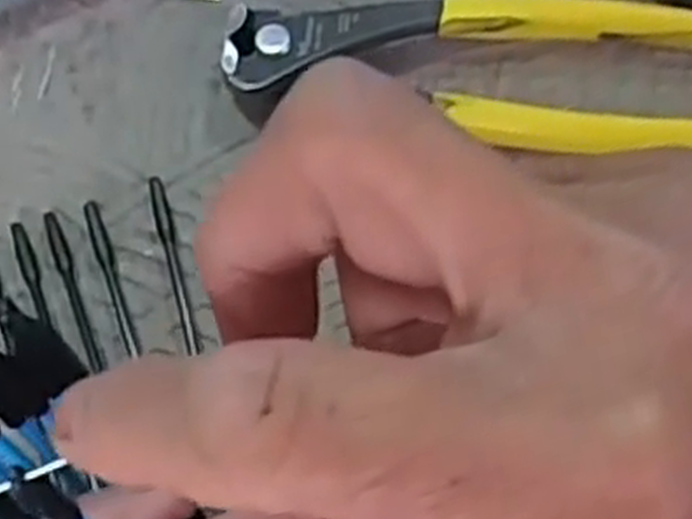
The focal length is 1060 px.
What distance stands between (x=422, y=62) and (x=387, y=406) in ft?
0.73

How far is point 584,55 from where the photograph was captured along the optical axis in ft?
1.04

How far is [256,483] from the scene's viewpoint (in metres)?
0.12

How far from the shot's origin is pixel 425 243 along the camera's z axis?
125mm

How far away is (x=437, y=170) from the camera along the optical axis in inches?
4.84

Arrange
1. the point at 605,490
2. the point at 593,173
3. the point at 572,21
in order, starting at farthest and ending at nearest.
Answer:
the point at 572,21, the point at 593,173, the point at 605,490

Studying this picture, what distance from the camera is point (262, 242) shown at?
0.13 m

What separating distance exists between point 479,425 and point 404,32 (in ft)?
0.71

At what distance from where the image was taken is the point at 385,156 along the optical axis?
0.401ft

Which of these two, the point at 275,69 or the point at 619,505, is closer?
the point at 619,505

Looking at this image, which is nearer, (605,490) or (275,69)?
(605,490)

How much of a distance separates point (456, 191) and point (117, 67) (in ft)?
0.75

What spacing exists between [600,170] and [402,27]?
0.17 metres

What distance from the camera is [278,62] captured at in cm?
31.2

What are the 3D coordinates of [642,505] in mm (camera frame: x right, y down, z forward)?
(32, 27, 112)

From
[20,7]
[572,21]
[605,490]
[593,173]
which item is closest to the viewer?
[605,490]

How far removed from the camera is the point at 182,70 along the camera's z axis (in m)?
0.33

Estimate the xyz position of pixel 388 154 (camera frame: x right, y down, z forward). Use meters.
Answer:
(0.005, -0.012, 0.122)

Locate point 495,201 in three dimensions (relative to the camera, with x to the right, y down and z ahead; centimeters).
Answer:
(1.7, -0.7, 12.4)

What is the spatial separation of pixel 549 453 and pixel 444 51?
0.23 meters

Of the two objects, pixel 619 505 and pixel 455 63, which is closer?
pixel 619 505

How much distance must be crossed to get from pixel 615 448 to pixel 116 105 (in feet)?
0.80

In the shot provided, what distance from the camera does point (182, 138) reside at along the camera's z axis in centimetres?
32.1
